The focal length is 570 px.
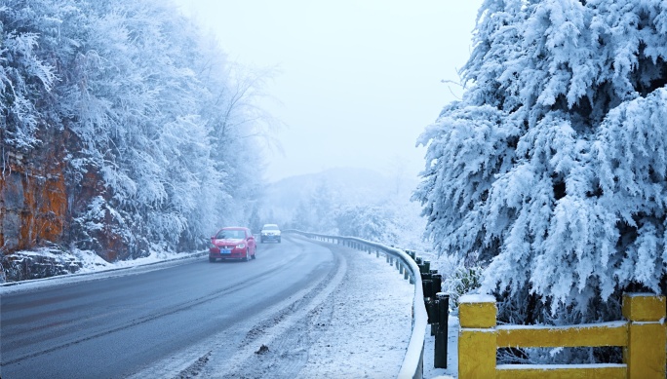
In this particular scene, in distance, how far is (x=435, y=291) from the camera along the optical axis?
307 inches

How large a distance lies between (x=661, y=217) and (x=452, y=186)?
2058 mm

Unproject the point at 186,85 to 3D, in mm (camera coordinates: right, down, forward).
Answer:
(-8847, -6290, 34156)

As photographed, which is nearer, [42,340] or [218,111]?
[42,340]

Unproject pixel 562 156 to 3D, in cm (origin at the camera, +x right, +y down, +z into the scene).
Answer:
(212, -31, 524)

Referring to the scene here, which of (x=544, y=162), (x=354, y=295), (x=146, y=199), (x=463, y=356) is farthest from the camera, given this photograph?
(x=146, y=199)

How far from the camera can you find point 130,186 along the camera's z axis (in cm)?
2398

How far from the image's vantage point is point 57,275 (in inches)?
718

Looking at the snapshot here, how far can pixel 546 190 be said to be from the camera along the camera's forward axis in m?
5.36

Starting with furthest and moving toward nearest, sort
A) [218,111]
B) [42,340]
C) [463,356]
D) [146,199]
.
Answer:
[218,111]
[146,199]
[42,340]
[463,356]

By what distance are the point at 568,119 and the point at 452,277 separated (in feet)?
24.8

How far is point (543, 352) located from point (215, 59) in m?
39.1

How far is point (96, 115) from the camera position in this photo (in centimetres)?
2203

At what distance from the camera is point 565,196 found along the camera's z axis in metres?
5.35

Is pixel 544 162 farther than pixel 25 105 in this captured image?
No

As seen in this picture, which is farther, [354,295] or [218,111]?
[218,111]

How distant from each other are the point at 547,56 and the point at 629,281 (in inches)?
93.4

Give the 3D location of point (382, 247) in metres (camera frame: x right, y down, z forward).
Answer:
(2.02, 2.40, 23.23)

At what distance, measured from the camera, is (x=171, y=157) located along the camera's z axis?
29438 millimetres

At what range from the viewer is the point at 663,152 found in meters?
4.88

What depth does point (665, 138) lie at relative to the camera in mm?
4875

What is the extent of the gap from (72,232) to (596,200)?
66.0ft

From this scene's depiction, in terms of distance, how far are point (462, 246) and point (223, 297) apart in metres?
7.47
